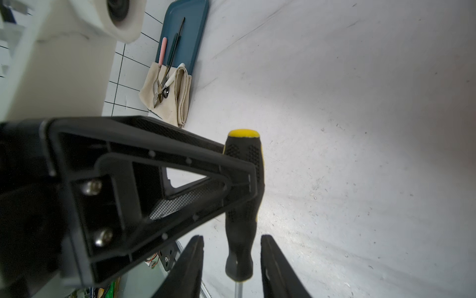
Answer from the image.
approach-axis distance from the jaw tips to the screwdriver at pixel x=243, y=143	2.1 cm.
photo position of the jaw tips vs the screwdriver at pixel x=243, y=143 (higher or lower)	Lower.
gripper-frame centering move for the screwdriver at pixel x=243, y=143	Right 0.6 cm / up 4.9 cm.
